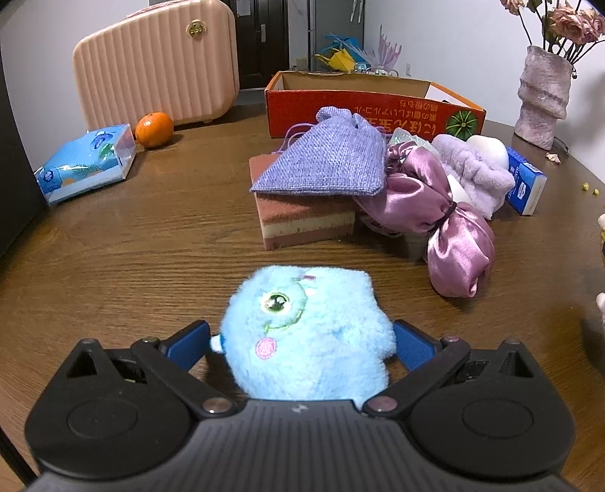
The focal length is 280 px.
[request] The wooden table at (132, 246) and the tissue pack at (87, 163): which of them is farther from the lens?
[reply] the tissue pack
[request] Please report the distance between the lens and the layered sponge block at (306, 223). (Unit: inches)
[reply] 7.9 in
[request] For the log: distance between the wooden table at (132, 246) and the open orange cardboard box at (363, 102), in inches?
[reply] 12.6 in
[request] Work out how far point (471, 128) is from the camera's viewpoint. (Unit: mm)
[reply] 341 mm
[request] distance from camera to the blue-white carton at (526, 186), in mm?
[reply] 225 mm
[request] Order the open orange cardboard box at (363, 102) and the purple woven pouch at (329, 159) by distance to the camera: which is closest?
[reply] the purple woven pouch
